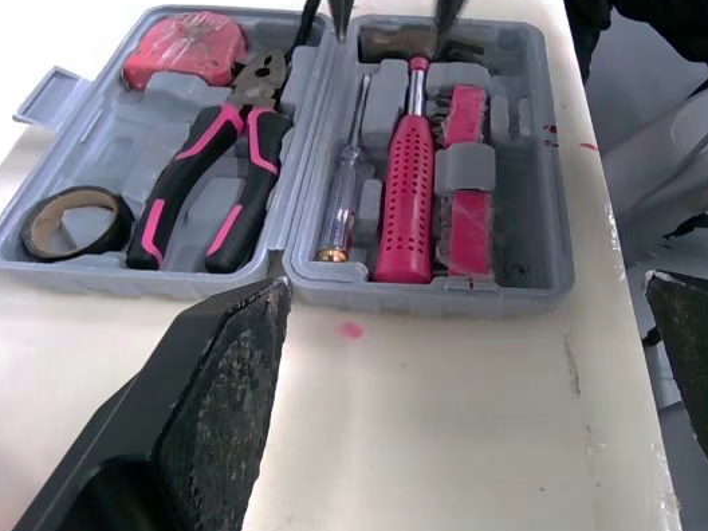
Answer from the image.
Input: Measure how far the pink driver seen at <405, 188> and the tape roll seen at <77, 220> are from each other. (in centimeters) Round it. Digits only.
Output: 14
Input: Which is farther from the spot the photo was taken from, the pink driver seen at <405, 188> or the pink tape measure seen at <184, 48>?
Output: pink tape measure
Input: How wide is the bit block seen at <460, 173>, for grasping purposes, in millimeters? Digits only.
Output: 28
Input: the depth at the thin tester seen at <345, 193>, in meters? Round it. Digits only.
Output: 0.24
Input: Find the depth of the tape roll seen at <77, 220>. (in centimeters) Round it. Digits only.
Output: 22
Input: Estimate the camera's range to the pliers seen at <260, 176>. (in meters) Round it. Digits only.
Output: 0.24
